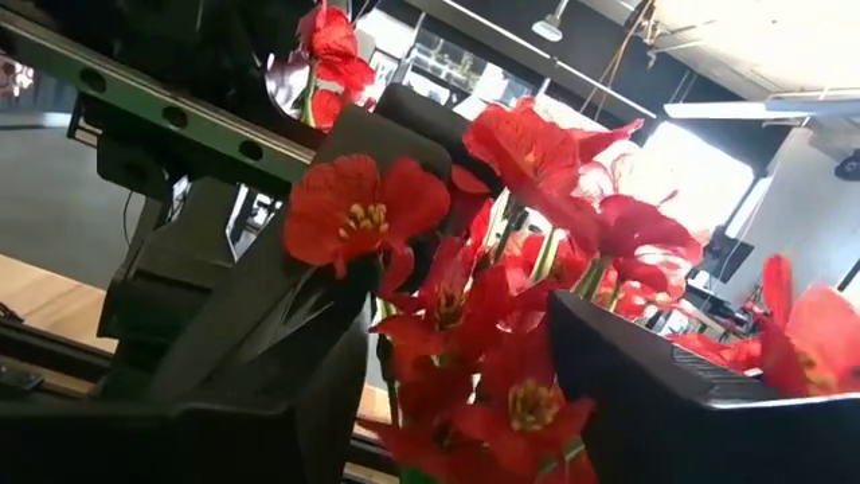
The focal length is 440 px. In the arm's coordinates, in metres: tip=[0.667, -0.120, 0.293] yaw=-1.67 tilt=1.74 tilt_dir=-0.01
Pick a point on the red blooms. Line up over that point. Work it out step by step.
Red blooms: at (484, 338)
Where the gripper would land: (469, 311)
Gap right in the picture ≈ 0.003 m
Gap up in the picture ≈ -0.016 m
Picture right, in the arm's axes = (cos(yaw), sin(yaw)) = (cos(-1.67), sin(-1.67)) = (-0.099, -0.995)
Picture up, in the arm's axes = (-sin(yaw), cos(yaw)) = (0.995, -0.099)
Move = gap right × picture right + gap up × picture up = 0.003 × (-0.099, -0.995) + (-0.016) × (0.995, -0.099) = (-0.016, -0.001) m
Target = tip + move = (0.667, -0.120) + (-0.016, -0.001) = (0.651, -0.121) m
Distance to move = √((-0.016)² + (-0.001)²) = 0.016 m
Lined up before moving (within 0.02 m)? 0.016 < 0.02, so yes
